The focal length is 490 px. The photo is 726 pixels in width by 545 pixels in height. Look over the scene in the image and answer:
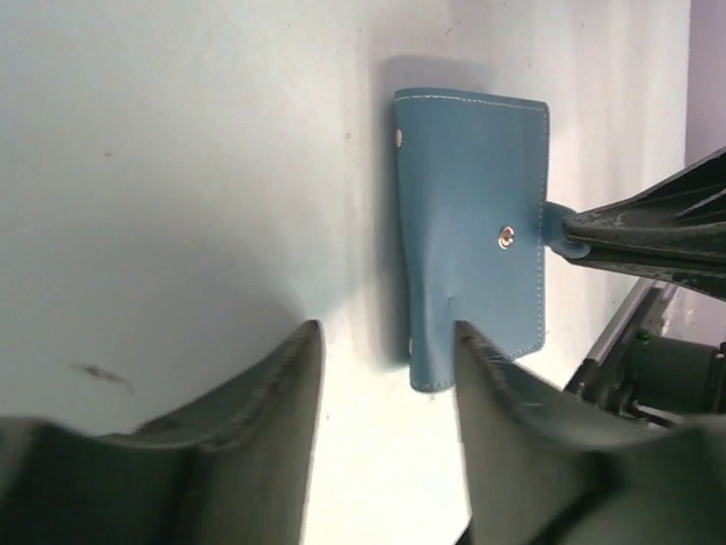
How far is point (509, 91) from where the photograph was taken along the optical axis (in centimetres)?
22.7

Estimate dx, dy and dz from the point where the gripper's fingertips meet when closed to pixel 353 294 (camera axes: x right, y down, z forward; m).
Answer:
(-0.010, -0.011, 0.017)

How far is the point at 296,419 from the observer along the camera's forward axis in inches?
4.27

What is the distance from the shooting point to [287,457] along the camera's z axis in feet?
0.323

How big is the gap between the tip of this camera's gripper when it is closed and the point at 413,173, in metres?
0.054

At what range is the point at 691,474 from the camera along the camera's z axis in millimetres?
35

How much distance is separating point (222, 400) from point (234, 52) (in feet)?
0.284

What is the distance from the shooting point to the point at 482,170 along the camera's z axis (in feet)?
0.576

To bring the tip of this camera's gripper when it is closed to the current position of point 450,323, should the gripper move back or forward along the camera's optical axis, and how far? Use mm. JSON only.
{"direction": "forward", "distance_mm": 28}

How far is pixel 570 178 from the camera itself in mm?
293

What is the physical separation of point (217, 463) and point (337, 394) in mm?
107

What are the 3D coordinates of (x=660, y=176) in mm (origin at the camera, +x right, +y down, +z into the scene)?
(289, -93, 454)

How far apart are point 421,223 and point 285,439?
0.301ft

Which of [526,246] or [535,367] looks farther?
[535,367]

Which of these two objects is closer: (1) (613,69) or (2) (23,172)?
(2) (23,172)

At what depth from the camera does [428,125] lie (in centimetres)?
16.0

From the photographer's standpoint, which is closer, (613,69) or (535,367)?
(535,367)

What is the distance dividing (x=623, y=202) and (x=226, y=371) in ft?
0.523

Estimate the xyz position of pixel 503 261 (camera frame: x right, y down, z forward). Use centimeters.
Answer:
(5.5, -0.4, 18.9)

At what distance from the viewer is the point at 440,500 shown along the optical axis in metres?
0.223

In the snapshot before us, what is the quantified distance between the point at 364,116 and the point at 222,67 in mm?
51

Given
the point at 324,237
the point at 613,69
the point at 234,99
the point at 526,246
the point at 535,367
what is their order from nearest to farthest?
the point at 234,99
the point at 324,237
the point at 526,246
the point at 535,367
the point at 613,69

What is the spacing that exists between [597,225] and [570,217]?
0.044 feet

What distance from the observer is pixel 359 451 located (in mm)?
178

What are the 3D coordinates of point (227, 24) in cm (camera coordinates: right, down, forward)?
(-3.3, -6.2, 12.3)

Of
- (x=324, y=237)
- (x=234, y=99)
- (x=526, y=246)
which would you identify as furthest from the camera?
(x=526, y=246)

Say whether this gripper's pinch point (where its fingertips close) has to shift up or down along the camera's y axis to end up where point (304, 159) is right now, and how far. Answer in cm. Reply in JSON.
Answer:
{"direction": "up", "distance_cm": 5.1}
